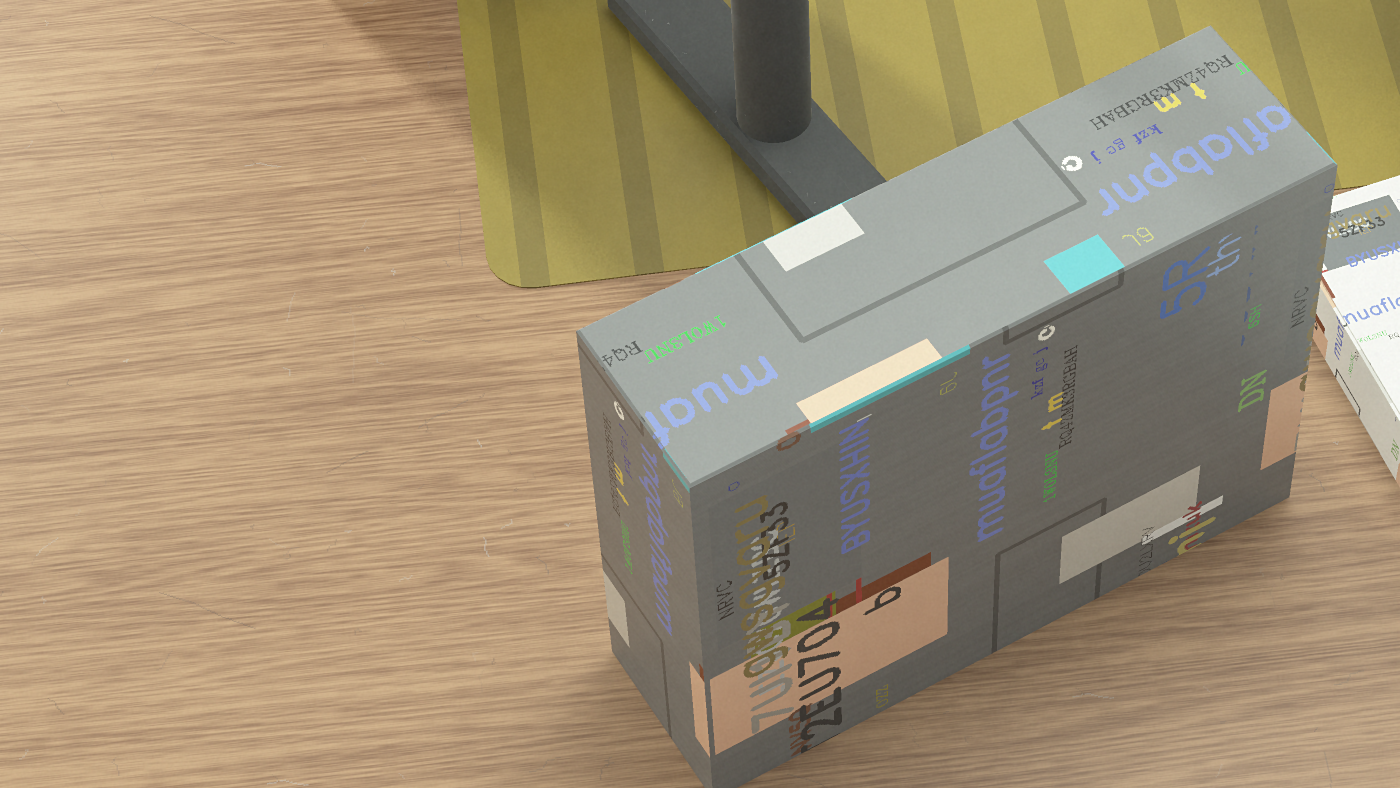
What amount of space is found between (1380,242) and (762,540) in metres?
0.272

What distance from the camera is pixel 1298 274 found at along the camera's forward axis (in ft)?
3.483

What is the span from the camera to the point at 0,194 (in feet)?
4.107

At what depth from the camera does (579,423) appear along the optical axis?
3.890 ft

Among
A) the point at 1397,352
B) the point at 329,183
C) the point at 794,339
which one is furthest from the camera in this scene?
the point at 329,183

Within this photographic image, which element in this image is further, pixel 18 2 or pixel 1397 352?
pixel 18 2

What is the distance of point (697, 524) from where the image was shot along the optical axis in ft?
3.246

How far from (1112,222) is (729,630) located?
6.01 inches

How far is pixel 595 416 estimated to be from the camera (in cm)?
102.8

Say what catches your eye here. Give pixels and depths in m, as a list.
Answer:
- box (955,405): 1.015 m

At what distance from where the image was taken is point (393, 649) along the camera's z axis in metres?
1.138

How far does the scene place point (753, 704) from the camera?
3.522ft

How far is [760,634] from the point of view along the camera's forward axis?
1047mm

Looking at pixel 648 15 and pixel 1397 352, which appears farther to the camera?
pixel 648 15

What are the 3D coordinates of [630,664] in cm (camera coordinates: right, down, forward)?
(-2.1, 8.0, 112.0)

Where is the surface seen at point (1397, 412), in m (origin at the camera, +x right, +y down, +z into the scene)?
(0.211, 0.006, 1.142)

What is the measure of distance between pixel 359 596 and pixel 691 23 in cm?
24.2

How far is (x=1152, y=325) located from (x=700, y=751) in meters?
0.181
